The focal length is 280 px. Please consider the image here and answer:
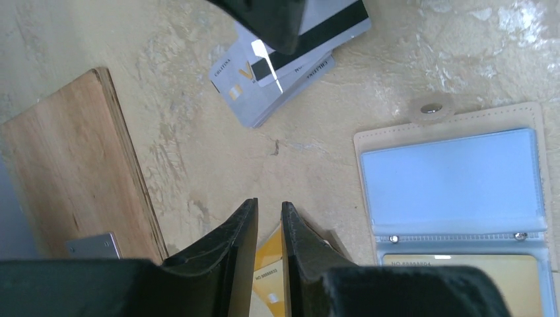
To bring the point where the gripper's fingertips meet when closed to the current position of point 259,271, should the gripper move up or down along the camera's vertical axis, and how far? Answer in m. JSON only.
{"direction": "down", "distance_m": 0.073}

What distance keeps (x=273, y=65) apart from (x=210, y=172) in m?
0.12

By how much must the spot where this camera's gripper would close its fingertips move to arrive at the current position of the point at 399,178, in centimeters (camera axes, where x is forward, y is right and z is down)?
(3.5, 8.3, -1.3)

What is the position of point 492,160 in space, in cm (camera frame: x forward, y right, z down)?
(16.7, 12.4, 0.0)

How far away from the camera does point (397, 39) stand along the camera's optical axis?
0.18m

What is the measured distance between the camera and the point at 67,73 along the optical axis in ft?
1.05

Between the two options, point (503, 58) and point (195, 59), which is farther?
point (195, 59)

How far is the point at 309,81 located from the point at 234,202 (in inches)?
4.91

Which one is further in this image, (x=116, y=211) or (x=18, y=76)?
(x=18, y=76)

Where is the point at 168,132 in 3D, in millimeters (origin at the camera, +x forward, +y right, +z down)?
(274, -112, -28)

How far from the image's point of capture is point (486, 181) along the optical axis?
0.557 feet

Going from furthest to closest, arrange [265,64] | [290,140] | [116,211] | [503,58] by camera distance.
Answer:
1. [116,211]
2. [290,140]
3. [265,64]
4. [503,58]

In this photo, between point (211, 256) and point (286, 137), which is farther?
point (286, 137)

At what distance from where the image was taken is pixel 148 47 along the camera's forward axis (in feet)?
0.87

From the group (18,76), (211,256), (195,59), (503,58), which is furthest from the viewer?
(18,76)

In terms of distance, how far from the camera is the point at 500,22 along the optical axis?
0.16m

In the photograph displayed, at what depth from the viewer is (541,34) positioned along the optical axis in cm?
15.3

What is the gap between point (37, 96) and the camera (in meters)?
0.35

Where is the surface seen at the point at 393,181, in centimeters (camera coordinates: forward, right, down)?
(18.4, 7.1, 1.4)

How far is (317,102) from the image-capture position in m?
0.21

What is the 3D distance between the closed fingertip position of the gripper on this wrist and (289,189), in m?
0.09

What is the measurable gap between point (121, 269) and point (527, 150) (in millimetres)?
203

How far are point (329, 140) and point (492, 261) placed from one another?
130mm

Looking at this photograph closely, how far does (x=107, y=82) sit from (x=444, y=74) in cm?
30.3

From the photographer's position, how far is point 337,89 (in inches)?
7.94

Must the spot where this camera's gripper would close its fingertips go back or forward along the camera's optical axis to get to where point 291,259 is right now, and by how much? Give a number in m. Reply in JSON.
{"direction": "back", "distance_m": 0.076}
